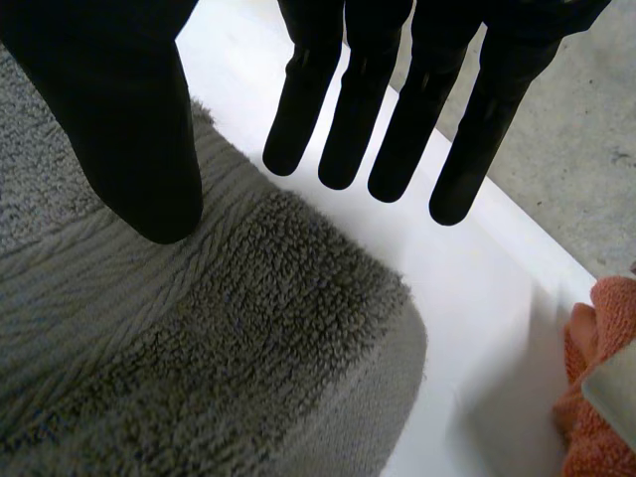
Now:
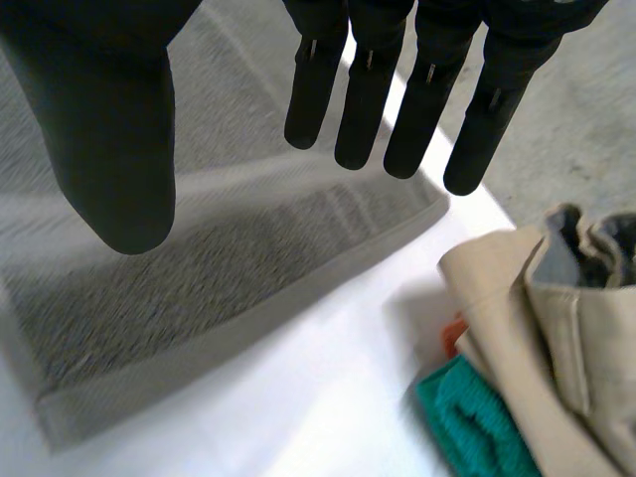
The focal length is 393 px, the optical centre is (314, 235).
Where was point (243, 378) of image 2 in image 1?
out of view
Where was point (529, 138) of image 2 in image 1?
[553, 128]
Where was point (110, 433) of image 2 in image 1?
out of view
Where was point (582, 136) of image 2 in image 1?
[624, 115]
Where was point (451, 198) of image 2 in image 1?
[481, 216]
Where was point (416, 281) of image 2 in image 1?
[482, 364]
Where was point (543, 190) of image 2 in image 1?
[580, 188]
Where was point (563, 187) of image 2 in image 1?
[607, 181]
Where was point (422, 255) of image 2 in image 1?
[477, 314]
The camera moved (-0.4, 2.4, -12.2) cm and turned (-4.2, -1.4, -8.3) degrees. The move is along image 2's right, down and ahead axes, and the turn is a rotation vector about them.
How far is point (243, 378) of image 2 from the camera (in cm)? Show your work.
Match in image 1: out of view, so can't triangulate
Estimated depth ≈ 20.1 cm
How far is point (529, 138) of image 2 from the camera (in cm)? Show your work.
Match in image 1: (553, 128)
Lens distortion: small
With the camera's turn undone = (553, 128) rotated by (4.2, 1.4, 8.3) degrees = (587, 133)
Shift in x = 587 − 529 = 58 px
Pixels from centre = 587 − 314 = 273 px
Depth = (focal length × move right − pixels from centre × move ahead) / shift = (393 × (-0.4) − 273 × (-12.2)) / 58 = (-157.2 − (-3330.6)) / 58 = 3173.4 / 58 = 54.7 cm
